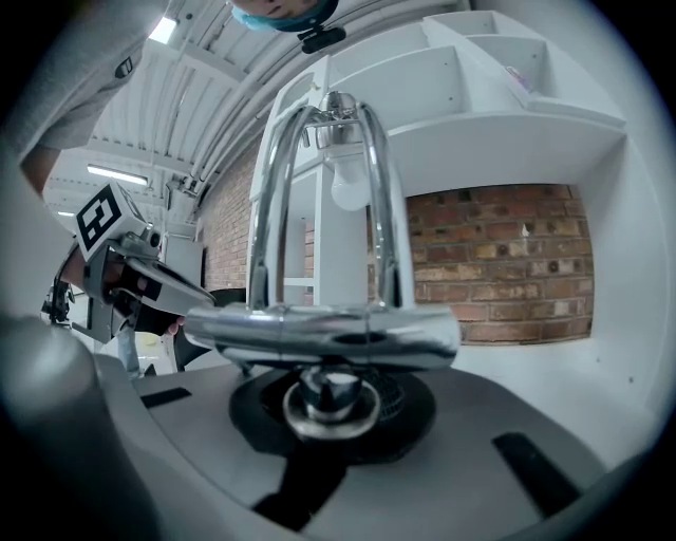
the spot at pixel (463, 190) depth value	15.5 inches.
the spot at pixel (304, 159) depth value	12.3 inches.
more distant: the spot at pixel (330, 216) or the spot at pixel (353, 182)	The spot at pixel (330, 216).
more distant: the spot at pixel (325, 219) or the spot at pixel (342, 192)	The spot at pixel (325, 219).
